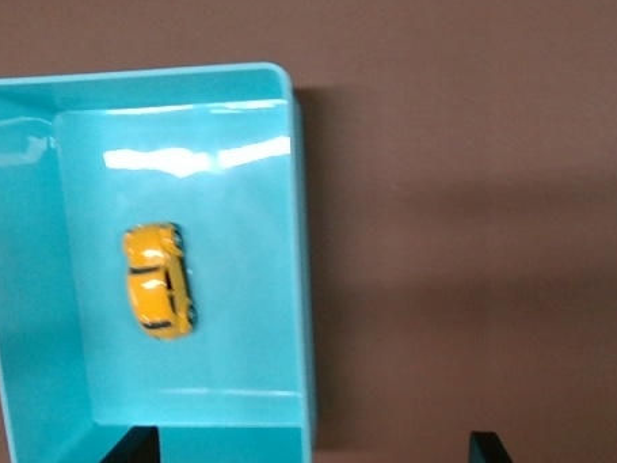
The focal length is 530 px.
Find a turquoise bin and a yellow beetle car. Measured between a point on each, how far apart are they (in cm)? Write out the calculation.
Turquoise bin: at (75, 160), depth ≈ 47.3 cm
Yellow beetle car: at (159, 296), depth ≈ 45.2 cm
Gap in the image plane ≈ 14.8 cm
Depth gap = 47.3 − 45.2 = 2.1 cm
Total distance = √(gap in the image plane² + depth gap²) = √(14.8² + 2.1²) = 14.9 cm
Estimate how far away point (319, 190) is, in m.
0.460
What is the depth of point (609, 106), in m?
0.431
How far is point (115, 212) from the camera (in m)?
0.479
